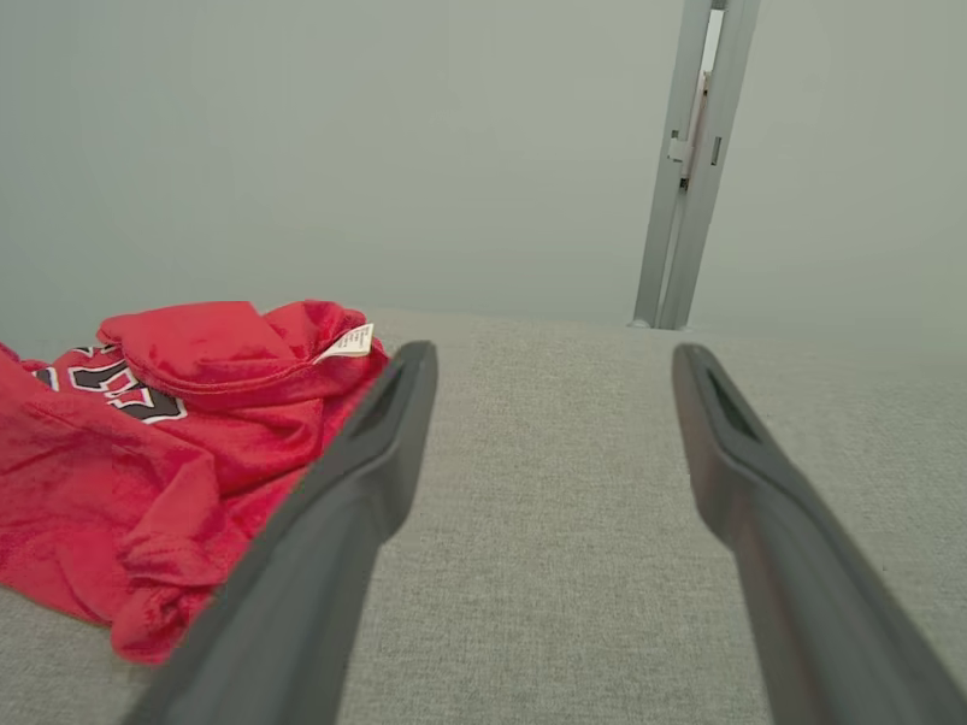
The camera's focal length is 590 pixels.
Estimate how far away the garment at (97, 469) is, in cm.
26.8
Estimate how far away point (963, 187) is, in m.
0.745
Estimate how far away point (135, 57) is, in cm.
69.0
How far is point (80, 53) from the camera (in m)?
0.686
